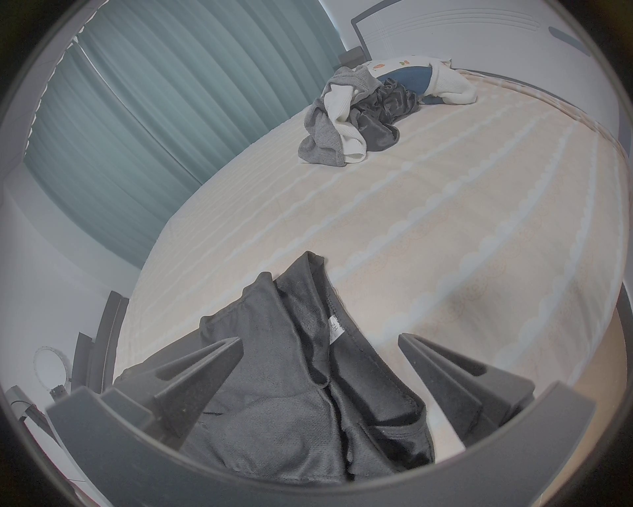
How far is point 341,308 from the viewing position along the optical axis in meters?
0.153

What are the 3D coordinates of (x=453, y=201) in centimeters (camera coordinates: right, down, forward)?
(15.2, -5.7, 15.3)

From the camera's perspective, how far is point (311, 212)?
0.253 meters

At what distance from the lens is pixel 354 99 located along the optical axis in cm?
23.0

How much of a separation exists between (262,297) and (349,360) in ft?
0.360

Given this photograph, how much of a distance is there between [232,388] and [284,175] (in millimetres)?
406

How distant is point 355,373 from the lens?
11.2 centimetres

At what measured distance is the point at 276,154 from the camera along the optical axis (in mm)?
532

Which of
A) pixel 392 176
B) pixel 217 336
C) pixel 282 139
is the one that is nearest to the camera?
pixel 217 336

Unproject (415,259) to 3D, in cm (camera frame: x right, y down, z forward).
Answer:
(9.2, 0.5, 14.6)

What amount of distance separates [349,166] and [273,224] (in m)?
0.167

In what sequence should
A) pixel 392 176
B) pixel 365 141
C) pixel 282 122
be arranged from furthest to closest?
pixel 282 122 → pixel 365 141 → pixel 392 176

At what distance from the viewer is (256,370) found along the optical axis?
0.446 feet

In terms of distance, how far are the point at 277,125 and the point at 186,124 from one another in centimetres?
75.9

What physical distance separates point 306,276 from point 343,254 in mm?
49

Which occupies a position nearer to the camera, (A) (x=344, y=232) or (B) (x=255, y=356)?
(B) (x=255, y=356)

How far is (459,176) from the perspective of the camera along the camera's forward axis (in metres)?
0.163

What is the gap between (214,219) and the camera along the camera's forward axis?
0.460m

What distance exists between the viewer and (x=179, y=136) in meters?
0.997

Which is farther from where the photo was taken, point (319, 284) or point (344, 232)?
point (344, 232)

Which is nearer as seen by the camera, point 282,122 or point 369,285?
point 369,285

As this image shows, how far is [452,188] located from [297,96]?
60.73 inches

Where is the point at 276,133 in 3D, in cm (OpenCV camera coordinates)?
(-21.2, -64.3, 79.2)
